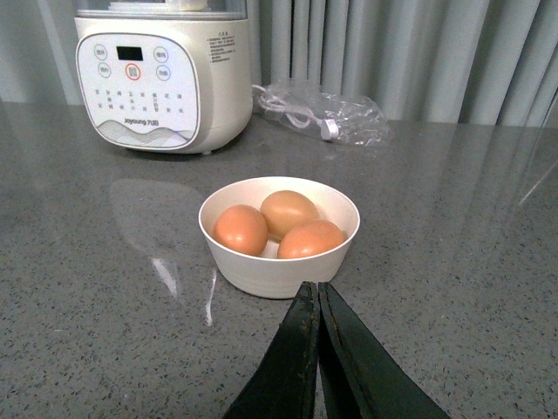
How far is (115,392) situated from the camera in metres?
0.187

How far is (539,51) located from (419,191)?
42.3 centimetres

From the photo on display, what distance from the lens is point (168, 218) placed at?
343 millimetres

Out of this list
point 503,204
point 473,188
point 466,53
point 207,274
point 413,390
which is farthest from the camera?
point 466,53

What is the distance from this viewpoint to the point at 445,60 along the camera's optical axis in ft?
2.044

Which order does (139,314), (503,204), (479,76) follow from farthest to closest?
(479,76) > (503,204) > (139,314)

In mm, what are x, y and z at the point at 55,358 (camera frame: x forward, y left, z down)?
(205, 134, 86)

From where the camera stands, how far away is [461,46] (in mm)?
598

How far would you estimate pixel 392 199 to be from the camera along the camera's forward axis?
0.387 metres

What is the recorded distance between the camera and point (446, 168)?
0.465 metres

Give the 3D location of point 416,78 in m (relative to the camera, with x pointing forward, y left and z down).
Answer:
(0.647, -0.256, -0.255)

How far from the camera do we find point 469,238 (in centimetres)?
32.2

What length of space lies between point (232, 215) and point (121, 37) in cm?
26.3

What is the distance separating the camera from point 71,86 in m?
0.701

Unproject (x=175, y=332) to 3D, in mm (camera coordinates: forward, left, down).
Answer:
(223, 67, 76)

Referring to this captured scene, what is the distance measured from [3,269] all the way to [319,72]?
55.9cm

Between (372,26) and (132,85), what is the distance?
16.82 inches

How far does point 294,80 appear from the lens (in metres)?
0.618

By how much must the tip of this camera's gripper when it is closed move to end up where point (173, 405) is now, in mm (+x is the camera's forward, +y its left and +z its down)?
(82, 64, 79)

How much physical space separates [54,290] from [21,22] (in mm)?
675

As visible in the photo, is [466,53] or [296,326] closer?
[296,326]

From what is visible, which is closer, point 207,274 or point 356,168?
point 207,274

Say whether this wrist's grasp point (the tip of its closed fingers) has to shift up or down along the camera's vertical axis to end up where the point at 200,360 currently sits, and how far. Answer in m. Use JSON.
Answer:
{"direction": "down", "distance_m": 0.065}

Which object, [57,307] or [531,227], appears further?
[531,227]

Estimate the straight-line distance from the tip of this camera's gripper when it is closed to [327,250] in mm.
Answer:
137

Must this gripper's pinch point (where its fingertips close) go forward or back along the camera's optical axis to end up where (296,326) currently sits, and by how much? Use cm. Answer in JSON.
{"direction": "back", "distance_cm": 2.2}

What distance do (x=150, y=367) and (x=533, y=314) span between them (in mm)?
257
